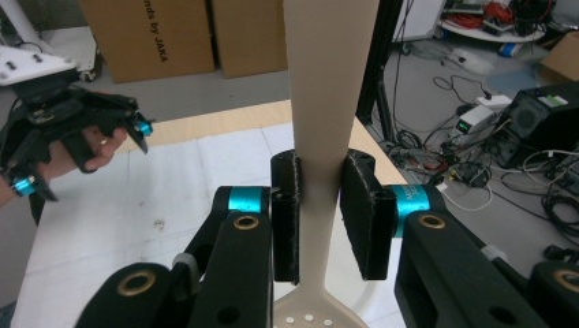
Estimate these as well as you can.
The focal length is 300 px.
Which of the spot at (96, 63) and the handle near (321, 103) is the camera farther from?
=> the spot at (96, 63)
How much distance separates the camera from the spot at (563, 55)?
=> ~1.89 m
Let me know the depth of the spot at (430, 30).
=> ~2.32 m
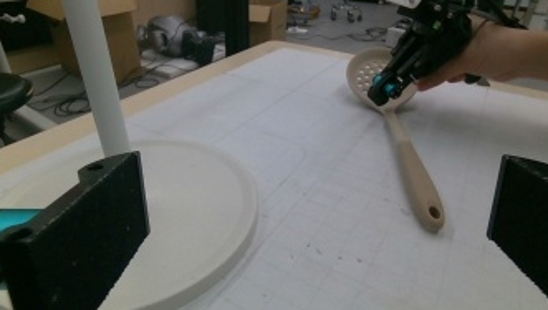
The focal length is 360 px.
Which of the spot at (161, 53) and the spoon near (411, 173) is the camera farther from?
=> the spot at (161, 53)
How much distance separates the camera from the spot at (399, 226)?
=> ~0.31 m
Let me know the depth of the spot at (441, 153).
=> ~0.42 m
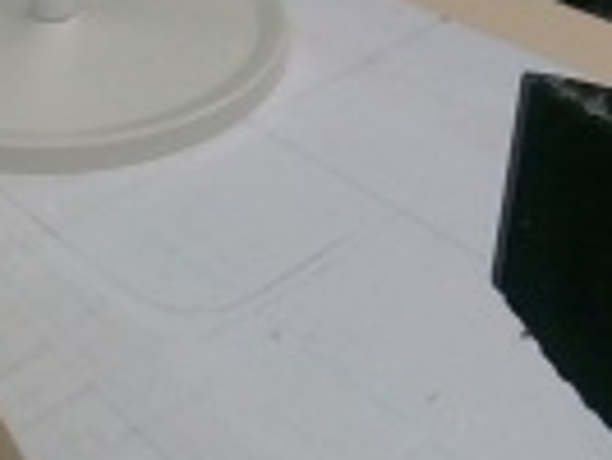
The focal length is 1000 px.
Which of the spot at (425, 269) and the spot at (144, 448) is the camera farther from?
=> the spot at (425, 269)
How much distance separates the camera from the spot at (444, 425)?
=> ~0.30 m
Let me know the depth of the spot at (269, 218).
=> ~0.36 m
